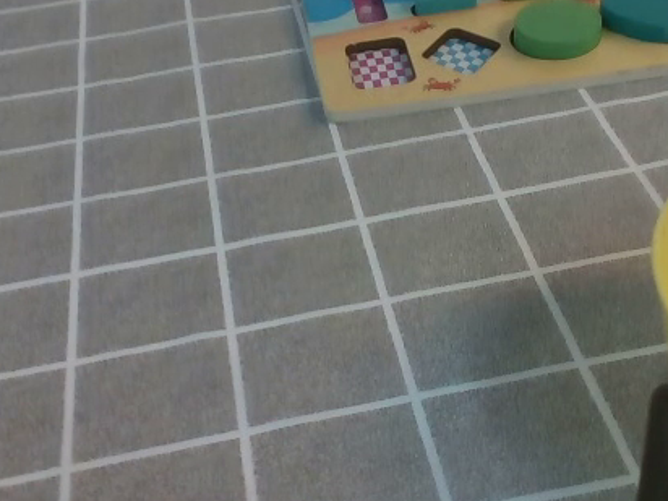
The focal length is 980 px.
[request] Work out how far the spot at (119, 68) is from the camera's viewpoint. In cm, please.
[reply] around 42.5 cm
[request] The spot at (284, 28) or the spot at (203, 190), which one's closer?
[reply] the spot at (203, 190)
[request] Can you tell how far the spot at (608, 334) is from the camera (cm)?
[reply] around 28.4 cm
[request] Please determine whether the spot at (149, 171) is closer to the camera than the spot at (229, 344). Reply YES or NO.
[reply] NO
[request] Quick one: depth of the spot at (498, 428) (cm)?
[reply] around 26.3 cm
[request] How far do you reckon the spot at (498, 428) is from the spot at (149, 171) (cm)?
[reply] around 17.1 cm
